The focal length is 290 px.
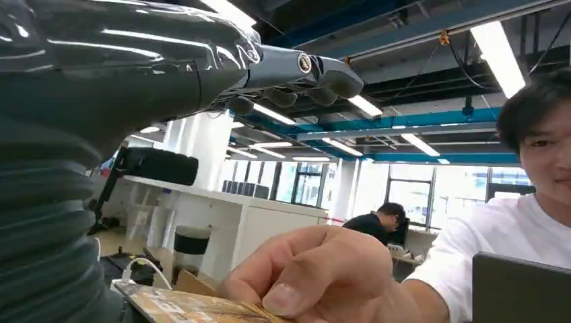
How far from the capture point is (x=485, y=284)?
0.612 feet
